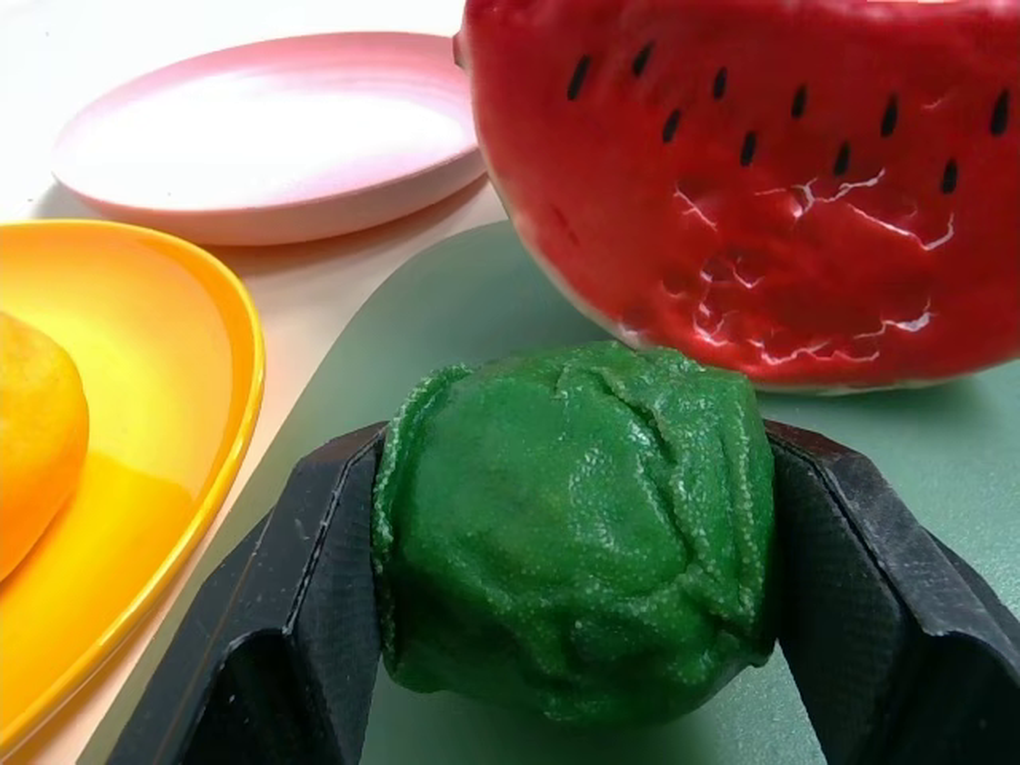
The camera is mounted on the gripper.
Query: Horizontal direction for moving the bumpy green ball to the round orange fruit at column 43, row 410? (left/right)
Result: left
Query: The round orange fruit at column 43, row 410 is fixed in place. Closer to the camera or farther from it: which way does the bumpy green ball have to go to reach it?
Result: farther
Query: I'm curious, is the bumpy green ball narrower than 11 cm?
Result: yep
